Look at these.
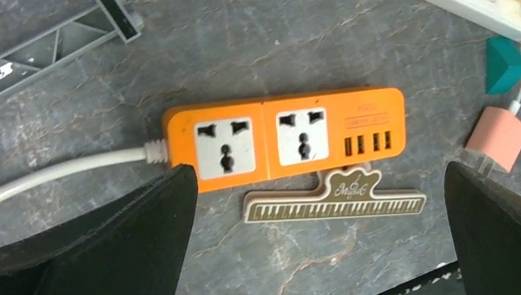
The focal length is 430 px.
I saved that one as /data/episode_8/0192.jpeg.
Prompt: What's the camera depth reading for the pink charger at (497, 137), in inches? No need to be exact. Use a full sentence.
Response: The distance from the camera to the pink charger at (497, 137) comes out to 13 inches.

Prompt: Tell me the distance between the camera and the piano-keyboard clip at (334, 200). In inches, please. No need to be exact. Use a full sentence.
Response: The z-distance from the camera to the piano-keyboard clip at (334, 200) is 12 inches.

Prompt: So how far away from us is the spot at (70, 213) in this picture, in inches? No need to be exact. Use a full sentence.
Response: The camera sees the spot at (70, 213) at a depth of 11 inches.

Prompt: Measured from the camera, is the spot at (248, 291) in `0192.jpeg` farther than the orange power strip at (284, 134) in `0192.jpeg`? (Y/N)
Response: Y

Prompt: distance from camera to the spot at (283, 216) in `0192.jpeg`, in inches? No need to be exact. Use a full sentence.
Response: Looking through the camera, the spot at (283, 216) in `0192.jpeg` is about 12 inches away.

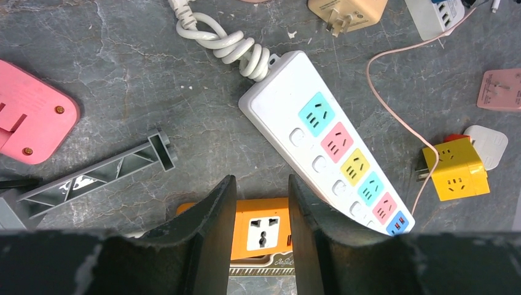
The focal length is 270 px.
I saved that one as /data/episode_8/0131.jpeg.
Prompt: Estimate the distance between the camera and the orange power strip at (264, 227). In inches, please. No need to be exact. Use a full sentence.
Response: The distance from the camera to the orange power strip at (264, 227) comes out to 10 inches.

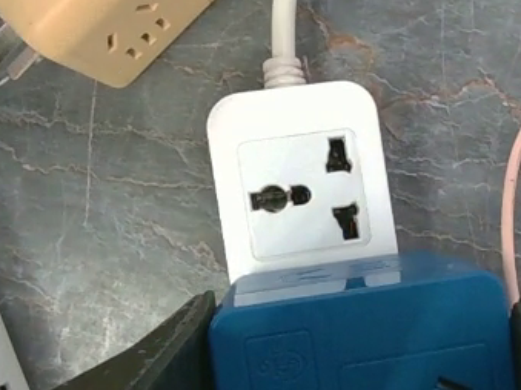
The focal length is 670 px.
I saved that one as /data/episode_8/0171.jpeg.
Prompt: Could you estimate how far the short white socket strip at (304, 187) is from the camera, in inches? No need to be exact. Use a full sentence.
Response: The estimated depth of the short white socket strip at (304, 187) from the camera is 7 inches.

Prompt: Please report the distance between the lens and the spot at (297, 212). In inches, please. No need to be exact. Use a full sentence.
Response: The photo places the spot at (297, 212) at a depth of 7 inches.

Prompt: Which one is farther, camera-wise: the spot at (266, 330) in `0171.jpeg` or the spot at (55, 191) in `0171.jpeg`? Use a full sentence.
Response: Between the spot at (55, 191) in `0171.jpeg` and the spot at (266, 330) in `0171.jpeg`, the one that lies farther from the camera is the spot at (55, 191) in `0171.jpeg`.

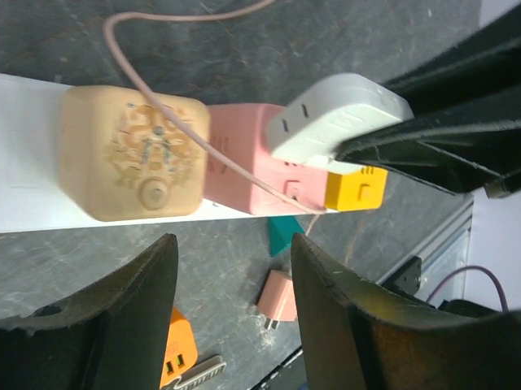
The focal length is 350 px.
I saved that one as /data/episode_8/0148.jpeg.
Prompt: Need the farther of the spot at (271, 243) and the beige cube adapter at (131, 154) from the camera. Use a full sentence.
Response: Between the spot at (271, 243) and the beige cube adapter at (131, 154), the object deeper in the scene is the spot at (271, 243).

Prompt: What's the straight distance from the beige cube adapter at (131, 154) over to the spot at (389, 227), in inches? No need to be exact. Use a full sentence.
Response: The estimated distance from the spot at (389, 227) to the beige cube adapter at (131, 154) is 17 inches.

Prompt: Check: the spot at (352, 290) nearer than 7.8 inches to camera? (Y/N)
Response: Y

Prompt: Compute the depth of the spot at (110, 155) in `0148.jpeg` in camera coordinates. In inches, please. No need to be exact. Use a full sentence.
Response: The spot at (110, 155) in `0148.jpeg` lies at roughly 5 inches from the camera.

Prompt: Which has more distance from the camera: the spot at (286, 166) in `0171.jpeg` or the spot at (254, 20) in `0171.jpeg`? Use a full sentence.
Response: Between the spot at (254, 20) in `0171.jpeg` and the spot at (286, 166) in `0171.jpeg`, the object deeper in the scene is the spot at (254, 20) in `0171.jpeg`.

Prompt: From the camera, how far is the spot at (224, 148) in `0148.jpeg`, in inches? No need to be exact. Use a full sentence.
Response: In camera coordinates, the spot at (224, 148) in `0148.jpeg` has a depth of 8 inches.

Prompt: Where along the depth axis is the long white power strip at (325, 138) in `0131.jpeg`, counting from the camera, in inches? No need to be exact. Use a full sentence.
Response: The estimated depth of the long white power strip at (325, 138) in `0131.jpeg` from the camera is 11 inches.

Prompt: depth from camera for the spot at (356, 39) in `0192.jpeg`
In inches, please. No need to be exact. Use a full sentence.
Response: The camera sees the spot at (356, 39) in `0192.jpeg` at a depth of 12 inches.

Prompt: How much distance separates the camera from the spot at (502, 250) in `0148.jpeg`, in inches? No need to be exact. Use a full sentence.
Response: Measured from the camera, the spot at (502, 250) in `0148.jpeg` is 27 inches away.

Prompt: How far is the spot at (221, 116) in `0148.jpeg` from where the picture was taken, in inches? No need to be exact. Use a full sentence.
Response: The distance from the camera to the spot at (221, 116) in `0148.jpeg` is 8 inches.

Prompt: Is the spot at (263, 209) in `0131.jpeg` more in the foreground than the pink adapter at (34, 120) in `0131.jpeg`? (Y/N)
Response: N

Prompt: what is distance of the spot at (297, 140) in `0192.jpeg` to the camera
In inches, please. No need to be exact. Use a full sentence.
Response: The camera depth at the spot at (297, 140) in `0192.jpeg` is 11 inches.

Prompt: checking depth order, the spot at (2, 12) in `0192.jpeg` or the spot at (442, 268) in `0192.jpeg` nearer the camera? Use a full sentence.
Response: From the camera's viewpoint, the closer of the spot at (2, 12) in `0192.jpeg` and the spot at (442, 268) in `0192.jpeg` is the spot at (2, 12) in `0192.jpeg`.

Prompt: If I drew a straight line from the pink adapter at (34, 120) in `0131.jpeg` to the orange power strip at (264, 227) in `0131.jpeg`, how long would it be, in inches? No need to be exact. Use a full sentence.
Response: Going straight from the pink adapter at (34, 120) in `0131.jpeg` to the orange power strip at (264, 227) in `0131.jpeg` covers 8 inches.

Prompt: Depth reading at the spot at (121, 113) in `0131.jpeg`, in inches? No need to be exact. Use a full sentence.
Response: The camera sees the spot at (121, 113) in `0131.jpeg` at a depth of 9 inches.

